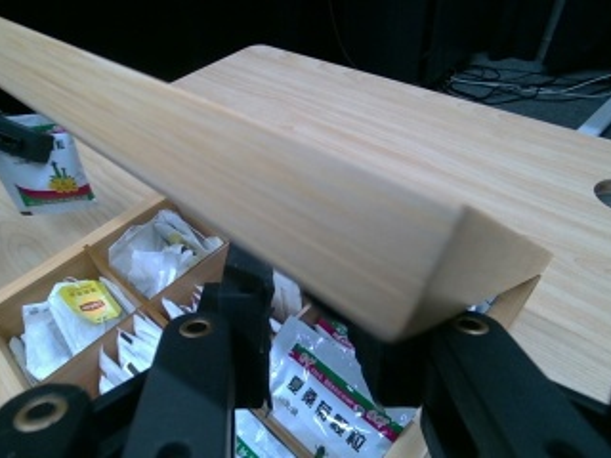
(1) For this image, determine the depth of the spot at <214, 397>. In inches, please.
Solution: 2.2 inches
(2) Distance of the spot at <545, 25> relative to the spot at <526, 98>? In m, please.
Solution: 0.469 metres
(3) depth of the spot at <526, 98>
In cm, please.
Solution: 207.9 centimetres
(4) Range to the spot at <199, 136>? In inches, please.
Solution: 2.6 inches
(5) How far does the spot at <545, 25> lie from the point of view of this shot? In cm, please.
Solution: 222.1 centimetres
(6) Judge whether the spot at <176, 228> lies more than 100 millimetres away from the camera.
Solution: yes
